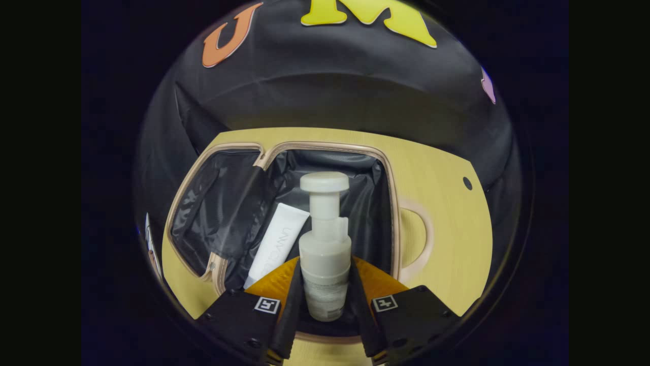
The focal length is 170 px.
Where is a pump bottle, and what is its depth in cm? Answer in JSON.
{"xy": [325, 254], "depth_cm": 9.7}
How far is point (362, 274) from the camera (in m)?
0.103
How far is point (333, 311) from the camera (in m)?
0.110
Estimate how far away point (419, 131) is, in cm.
49.2
